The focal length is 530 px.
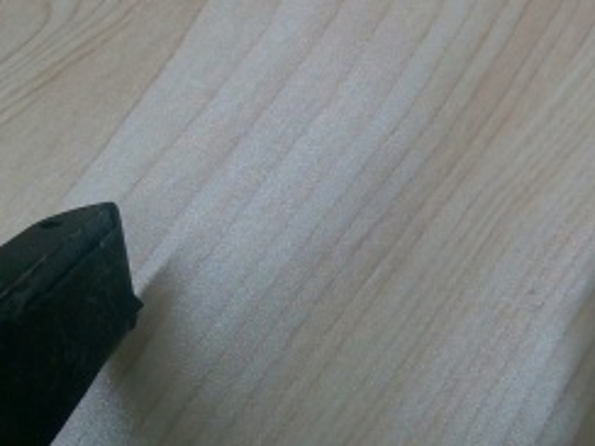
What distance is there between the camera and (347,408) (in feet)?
0.29

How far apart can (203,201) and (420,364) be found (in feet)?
0.17

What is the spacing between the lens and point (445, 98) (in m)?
0.11

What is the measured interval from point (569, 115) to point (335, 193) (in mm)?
53

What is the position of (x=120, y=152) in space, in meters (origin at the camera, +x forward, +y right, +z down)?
(0.113, -0.036, -0.014)

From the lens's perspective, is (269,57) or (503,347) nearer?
(503,347)

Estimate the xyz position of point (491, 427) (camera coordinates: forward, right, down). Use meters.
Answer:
(0.084, 0.032, 0.034)

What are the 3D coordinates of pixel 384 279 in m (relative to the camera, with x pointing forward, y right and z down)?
(0.097, 0.016, 0.010)

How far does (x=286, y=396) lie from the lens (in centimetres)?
9.0

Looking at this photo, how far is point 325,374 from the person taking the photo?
9.1 centimetres

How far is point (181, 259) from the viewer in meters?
0.10

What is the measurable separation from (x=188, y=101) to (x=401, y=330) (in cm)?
6.6

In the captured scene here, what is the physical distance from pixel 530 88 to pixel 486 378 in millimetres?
63

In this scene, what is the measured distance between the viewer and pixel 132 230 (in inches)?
4.16

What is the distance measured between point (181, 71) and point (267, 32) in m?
0.02

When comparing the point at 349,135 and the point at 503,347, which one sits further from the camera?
the point at 349,135

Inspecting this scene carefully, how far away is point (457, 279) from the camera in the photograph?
0.312 feet

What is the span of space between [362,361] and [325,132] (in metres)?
0.05

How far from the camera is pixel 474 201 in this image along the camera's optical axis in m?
0.10

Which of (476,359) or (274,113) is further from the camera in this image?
(274,113)

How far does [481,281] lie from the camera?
94 millimetres
